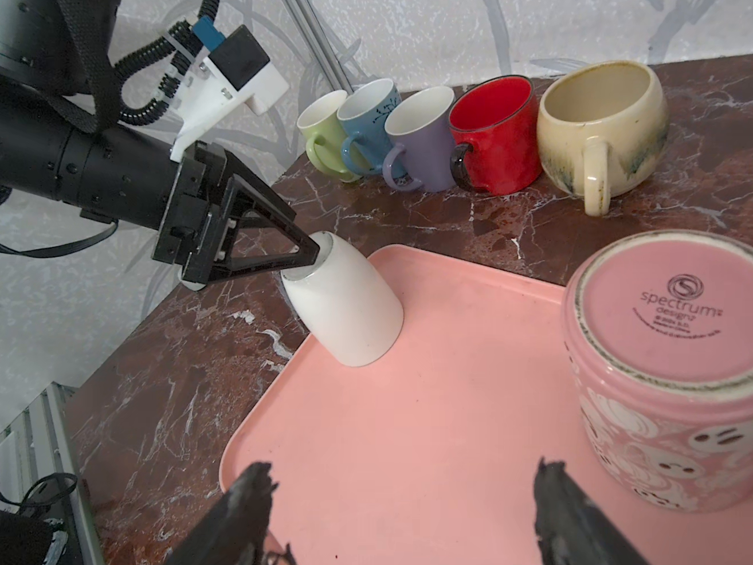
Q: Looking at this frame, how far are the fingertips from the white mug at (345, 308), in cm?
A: 23.1 cm
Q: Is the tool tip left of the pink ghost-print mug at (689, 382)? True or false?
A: true
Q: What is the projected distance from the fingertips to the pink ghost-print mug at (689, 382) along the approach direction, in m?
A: 0.043 m
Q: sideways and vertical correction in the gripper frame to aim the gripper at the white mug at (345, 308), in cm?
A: left by 4.7 cm and down by 9.0 cm
